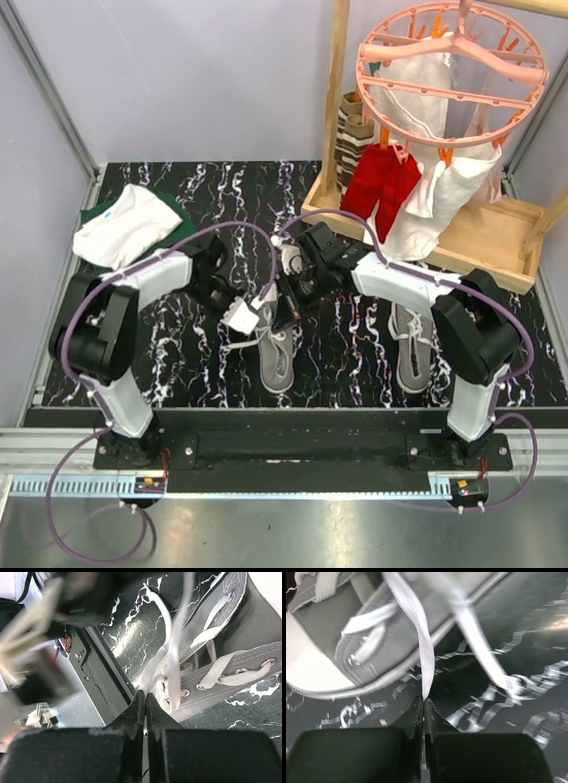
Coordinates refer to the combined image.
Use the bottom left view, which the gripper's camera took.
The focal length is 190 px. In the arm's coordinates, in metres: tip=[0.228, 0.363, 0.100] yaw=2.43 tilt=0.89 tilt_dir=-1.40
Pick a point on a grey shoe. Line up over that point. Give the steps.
Grey shoe: at (260, 618)
Where the gripper would land: (158, 689)
Offset right in the image ≈ 0.061 m
Offset up in the image ≈ 0.061 m
Image right, in the arm's axes = (cos(yaw), sin(yaw)) = (cos(2.43), sin(2.43)) = (-0.757, 0.653)
Image up, in the arm's axes = (-sin(yaw), cos(yaw)) = (-0.653, -0.757)
Move = offset right × image right + offset up × image up = 0.061 × (-0.757, 0.653) + 0.061 × (-0.653, -0.757) = (-0.086, -0.006) m
New position = tip + move = (0.228, 0.363) + (-0.086, -0.006) = (0.142, 0.357) m
Length of the move = √((-0.086)² + (-0.006)²) = 0.086 m
Already lined up (within 0.02 m)? 0.086 ≥ 0.02, so no
